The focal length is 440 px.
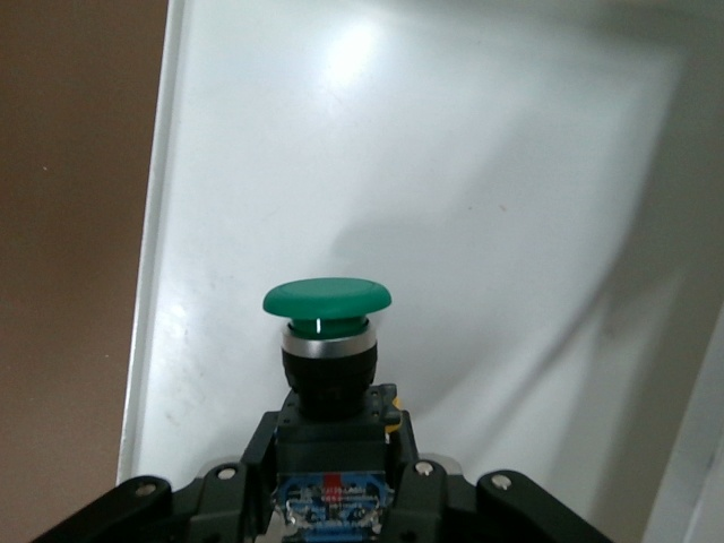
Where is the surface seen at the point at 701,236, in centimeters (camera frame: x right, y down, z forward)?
(13.3, -1.4, 17.1)

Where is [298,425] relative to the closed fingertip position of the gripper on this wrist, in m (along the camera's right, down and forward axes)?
(-0.009, -0.015, -0.036)

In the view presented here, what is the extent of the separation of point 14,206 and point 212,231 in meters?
0.167

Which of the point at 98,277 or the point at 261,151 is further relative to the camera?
the point at 98,277

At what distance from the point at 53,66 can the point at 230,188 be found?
0.159 metres

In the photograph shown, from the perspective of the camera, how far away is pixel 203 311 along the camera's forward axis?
0.179m

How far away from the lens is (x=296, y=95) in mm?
164

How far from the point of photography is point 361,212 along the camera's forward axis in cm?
17.2

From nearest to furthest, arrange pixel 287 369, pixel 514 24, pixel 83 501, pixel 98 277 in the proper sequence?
1. pixel 287 369
2. pixel 514 24
3. pixel 98 277
4. pixel 83 501

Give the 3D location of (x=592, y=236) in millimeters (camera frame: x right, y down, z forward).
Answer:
(90, -14, 173)

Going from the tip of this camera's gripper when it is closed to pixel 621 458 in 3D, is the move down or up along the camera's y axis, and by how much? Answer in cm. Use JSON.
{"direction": "down", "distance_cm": 2.1}

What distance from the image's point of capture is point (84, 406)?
27.8 cm

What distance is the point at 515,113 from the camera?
16.5 cm

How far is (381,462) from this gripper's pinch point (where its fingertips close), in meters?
0.040

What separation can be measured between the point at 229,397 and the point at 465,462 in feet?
0.350

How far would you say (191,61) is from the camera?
161mm

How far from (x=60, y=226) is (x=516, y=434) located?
0.894 feet

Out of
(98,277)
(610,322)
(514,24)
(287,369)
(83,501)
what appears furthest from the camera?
(83,501)

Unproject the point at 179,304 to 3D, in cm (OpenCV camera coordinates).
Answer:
(-7.6, 1.3, 17.8)

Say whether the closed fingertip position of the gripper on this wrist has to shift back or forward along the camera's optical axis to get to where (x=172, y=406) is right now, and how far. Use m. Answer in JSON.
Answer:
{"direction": "forward", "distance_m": 0.024}

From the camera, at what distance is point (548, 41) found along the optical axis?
0.522ft

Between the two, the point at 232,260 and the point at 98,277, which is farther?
the point at 98,277

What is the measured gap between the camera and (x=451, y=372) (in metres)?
0.184

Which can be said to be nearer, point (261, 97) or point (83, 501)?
point (261, 97)

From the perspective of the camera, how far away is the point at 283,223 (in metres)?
0.173

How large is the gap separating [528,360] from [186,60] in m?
0.179

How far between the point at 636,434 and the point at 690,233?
88mm
